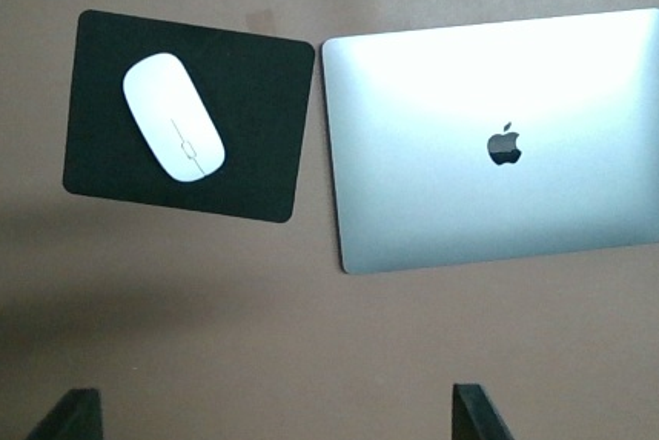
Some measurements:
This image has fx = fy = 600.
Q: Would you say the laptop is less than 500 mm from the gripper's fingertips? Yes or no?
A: yes
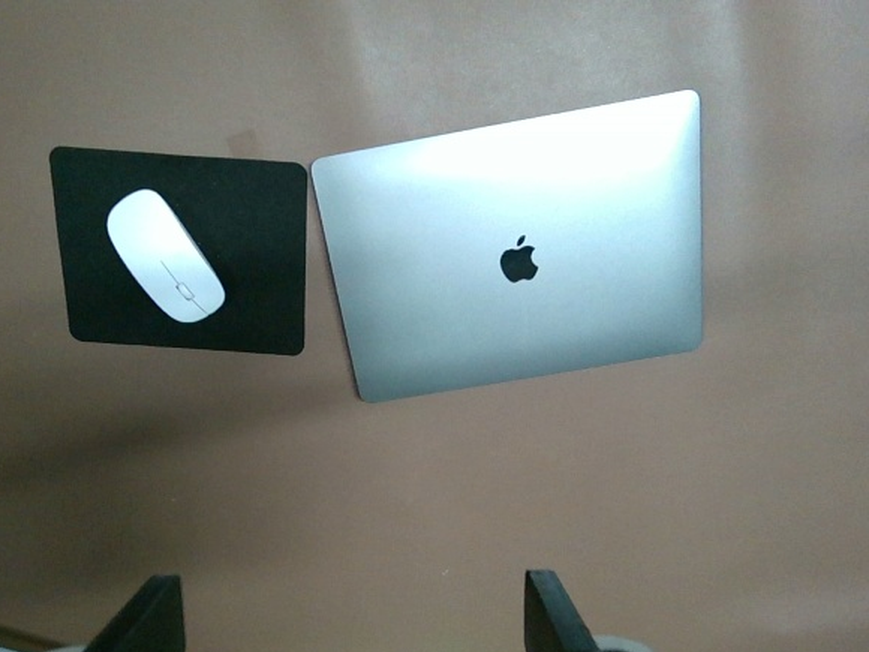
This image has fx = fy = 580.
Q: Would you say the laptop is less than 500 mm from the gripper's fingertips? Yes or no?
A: yes
